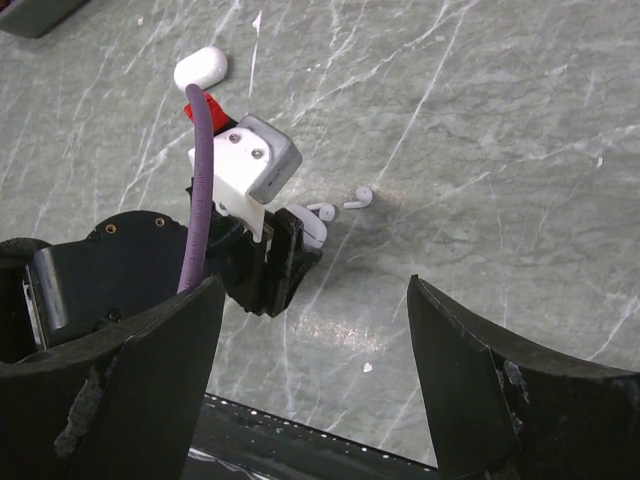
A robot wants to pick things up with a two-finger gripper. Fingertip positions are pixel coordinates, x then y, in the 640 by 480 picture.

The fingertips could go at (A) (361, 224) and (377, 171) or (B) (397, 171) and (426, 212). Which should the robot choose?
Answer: A

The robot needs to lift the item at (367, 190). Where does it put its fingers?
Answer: [[356, 214], [375, 179]]

